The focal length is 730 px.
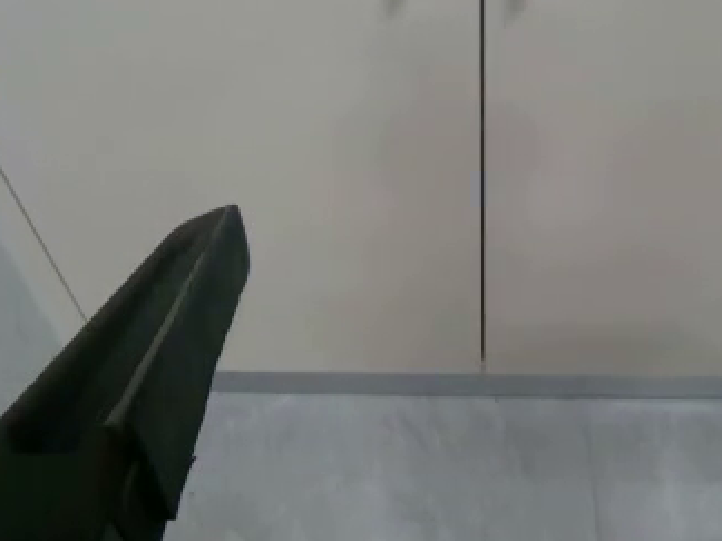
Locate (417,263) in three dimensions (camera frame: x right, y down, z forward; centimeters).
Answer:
(5.3, -0.6, 66.7)

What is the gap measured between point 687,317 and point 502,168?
25.9cm

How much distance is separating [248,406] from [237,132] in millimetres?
421

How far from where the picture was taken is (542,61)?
0.512 metres

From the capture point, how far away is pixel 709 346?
699 mm

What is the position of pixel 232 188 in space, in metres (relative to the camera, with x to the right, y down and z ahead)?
(-0.106, -0.069, 0.632)

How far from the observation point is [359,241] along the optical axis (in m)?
0.655

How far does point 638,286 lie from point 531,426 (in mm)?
256

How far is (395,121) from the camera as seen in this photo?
566mm

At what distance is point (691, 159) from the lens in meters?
0.550

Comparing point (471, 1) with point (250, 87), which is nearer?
point (471, 1)

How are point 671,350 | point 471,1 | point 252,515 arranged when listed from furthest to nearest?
point 252,515 → point 671,350 → point 471,1

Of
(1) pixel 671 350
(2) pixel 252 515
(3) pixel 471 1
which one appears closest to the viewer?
(3) pixel 471 1

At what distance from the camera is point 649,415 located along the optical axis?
82.3 centimetres

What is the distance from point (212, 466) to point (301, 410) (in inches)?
4.60

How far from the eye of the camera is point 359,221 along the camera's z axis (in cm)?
64.1

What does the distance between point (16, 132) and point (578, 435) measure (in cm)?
63.7

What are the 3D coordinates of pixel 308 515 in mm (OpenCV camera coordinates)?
(-55, 265, 802)

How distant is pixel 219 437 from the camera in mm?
884

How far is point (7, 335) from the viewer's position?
72.1 centimetres

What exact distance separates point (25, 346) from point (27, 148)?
0.213m

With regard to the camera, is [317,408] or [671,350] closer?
[671,350]

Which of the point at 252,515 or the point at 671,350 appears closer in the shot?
the point at 671,350
